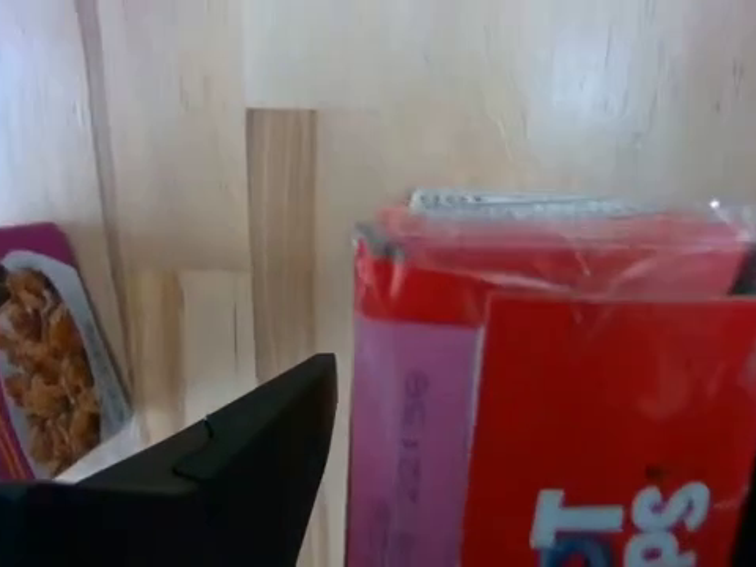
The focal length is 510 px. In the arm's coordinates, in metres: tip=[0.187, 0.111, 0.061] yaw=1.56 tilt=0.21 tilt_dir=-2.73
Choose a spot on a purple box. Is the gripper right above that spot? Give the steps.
Purple box: at (21, 363)
Where the gripper would land: (481, 377)
Gap right in the picture ≈ -0.128 m
Gap up in the picture ≈ -0.006 m, ignoring height (the point only appears above the landing spot because of the viewpoint)
Picture right, in the arm's axes = (cos(yaw), sin(yaw)) = (cos(1.56), sin(1.56)) = (0.011, 1.000)
Picture up, in the arm's axes = (-sin(yaw), cos(yaw)) = (-1.000, 0.011)
Move = gap right × picture right + gap up × picture up = -0.128 × (0.011, 1.000) + (-0.006) × (-1.000, 0.011) = (0.005, -0.128) m
Goal = tip + move = (0.187, 0.111) + (0.005, -0.128) = (0.192, -0.017) m
Length of the move = √(0.005² + (-0.128)²) = 0.128 m
Lined up (within 0.02 m)? 0.128 ≥ 0.02, so no
